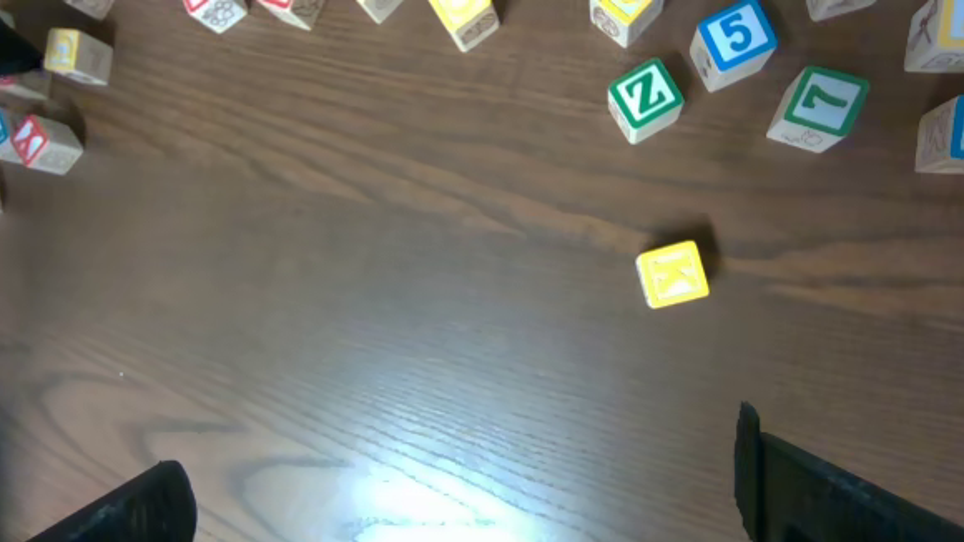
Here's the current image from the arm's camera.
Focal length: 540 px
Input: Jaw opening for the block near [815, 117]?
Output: 35 mm
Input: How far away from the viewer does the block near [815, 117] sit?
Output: 266 mm
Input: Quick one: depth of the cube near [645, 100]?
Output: 289 mm
